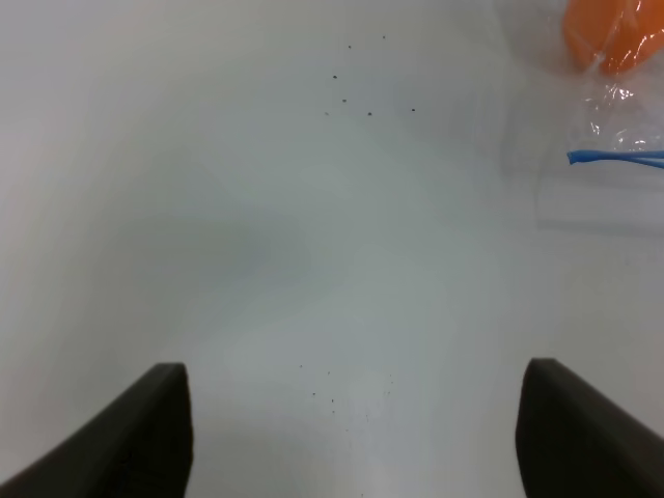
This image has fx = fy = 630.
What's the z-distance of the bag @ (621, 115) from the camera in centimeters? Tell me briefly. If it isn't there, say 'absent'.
Roughly 48.2 centimetres.

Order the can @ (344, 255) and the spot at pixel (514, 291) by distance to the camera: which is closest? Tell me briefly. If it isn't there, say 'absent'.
absent

